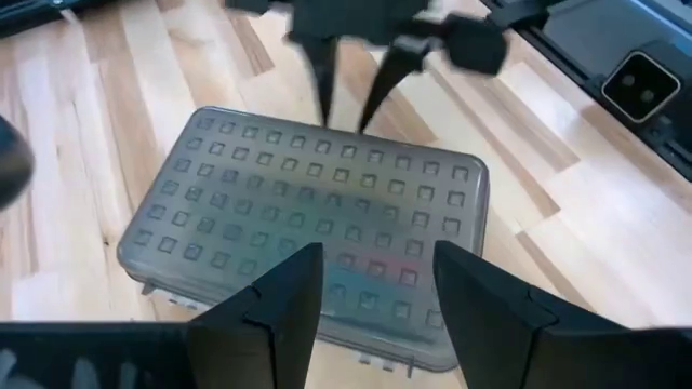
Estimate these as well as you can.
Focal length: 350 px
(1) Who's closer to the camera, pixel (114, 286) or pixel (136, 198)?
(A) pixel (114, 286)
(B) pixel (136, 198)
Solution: (A) pixel (114, 286)
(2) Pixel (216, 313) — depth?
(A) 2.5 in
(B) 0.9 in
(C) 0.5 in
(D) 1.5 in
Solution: (A) 2.5 in
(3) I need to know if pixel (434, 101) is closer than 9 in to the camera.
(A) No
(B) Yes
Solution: (A) No
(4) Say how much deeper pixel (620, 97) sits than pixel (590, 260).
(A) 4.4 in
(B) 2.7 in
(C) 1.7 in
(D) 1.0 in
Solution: (C) 1.7 in
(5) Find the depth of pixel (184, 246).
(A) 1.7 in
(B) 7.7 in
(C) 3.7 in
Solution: (B) 7.7 in
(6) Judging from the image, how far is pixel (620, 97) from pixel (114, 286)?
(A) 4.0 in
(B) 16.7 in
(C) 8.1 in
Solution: (B) 16.7 in
